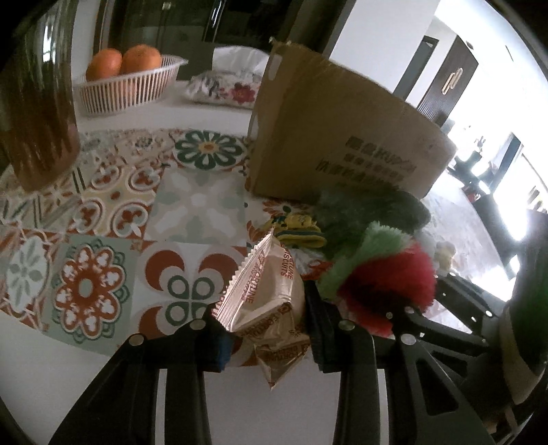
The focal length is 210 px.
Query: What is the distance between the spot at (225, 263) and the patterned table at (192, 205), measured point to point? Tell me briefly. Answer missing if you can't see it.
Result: My estimate is 0.068 m.
